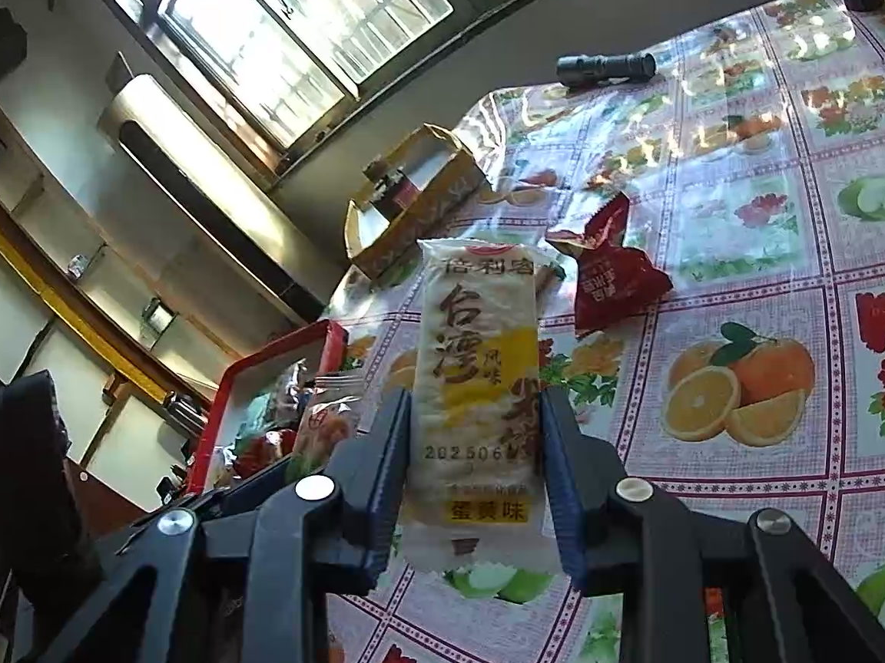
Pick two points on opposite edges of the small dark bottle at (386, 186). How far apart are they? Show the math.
Real size ≈ 5.7 cm
Edge pixels: (370, 203), (403, 170)
Size in the image = sqrt((403 - 370)^2 + (203 - 170)^2) = 47 px
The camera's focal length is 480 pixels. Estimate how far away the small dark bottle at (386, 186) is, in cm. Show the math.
Depth = focal length * real size / size in the image = 480 * 5.7 / 47 = 58.2 cm
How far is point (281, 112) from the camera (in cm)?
204.3
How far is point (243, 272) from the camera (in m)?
1.989
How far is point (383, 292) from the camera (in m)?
0.504
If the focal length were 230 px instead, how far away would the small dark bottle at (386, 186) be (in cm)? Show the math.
Depth = focal length * real size / size in the image = 230 * 5.7 / 47 = 27.9 cm
